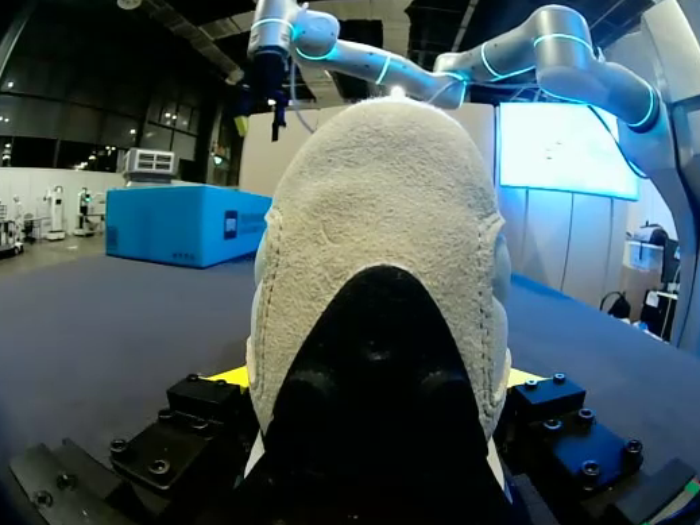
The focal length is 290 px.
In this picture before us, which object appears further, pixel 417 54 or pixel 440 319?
pixel 417 54

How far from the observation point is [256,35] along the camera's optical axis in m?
0.439

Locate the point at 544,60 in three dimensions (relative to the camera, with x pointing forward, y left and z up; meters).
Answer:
(0.308, -0.322, 0.348)

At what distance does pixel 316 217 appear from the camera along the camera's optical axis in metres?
0.075

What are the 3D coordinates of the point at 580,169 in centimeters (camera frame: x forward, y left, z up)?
(134.1, -149.5, 61.0)

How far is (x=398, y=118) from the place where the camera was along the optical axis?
0.246 ft

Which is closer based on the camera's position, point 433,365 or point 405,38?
point 433,365

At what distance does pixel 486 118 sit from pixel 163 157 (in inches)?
128.78

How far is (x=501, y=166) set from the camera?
174.6 cm

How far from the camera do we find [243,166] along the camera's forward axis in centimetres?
272.9

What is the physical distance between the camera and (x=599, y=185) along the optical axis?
1.260 metres

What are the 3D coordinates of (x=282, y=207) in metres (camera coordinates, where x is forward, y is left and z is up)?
(0.080, 0.020, 0.016)

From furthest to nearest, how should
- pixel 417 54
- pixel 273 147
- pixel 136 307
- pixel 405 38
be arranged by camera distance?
pixel 417 54, pixel 405 38, pixel 273 147, pixel 136 307

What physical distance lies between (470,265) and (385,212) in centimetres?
2.7

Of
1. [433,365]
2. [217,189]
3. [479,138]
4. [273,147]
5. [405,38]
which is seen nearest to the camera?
[433,365]

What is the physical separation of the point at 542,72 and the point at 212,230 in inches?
25.46

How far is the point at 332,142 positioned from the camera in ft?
0.255

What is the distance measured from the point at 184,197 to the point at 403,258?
0.476 meters

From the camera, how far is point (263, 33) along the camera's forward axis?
0.434 meters

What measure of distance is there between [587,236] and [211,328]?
2.675 meters

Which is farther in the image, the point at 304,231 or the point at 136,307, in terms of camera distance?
the point at 136,307

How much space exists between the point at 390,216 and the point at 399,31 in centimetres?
582.6

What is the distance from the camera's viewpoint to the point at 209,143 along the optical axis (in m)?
5.547
